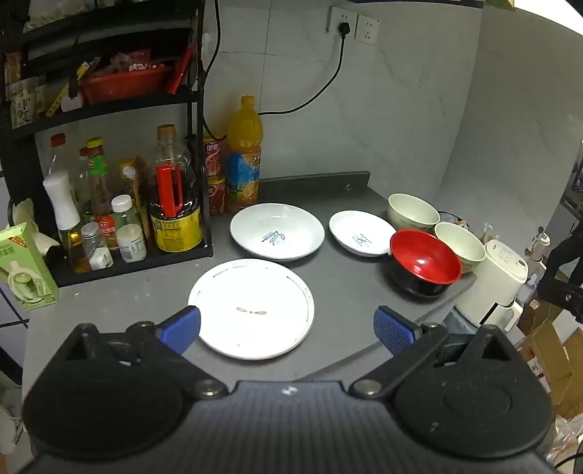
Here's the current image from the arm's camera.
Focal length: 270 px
* **the spot at [446, 265] depth value:** 20 inches.
* **the spot at [198, 174] to the spot at [266, 272] straight line:** 9 inches.
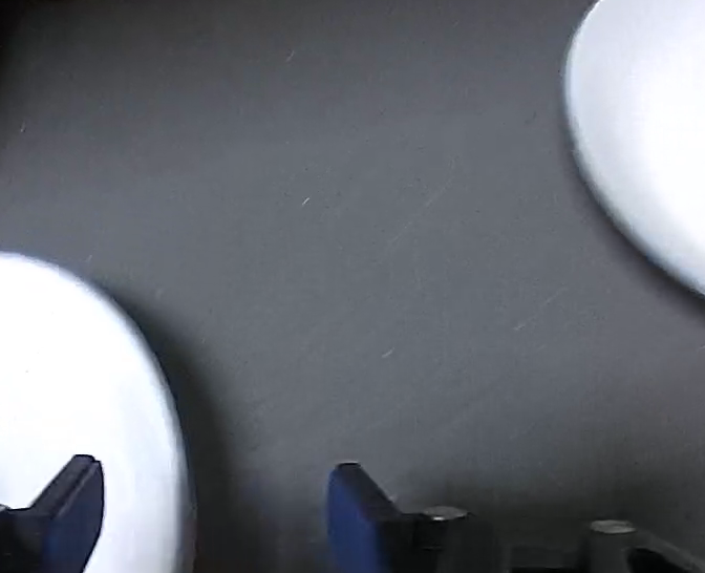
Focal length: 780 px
* **the spot at [500, 195] depth value:** 11 inches.
* **the spot at [495, 256] to the spot at [121, 430] straight line:** 6 inches.
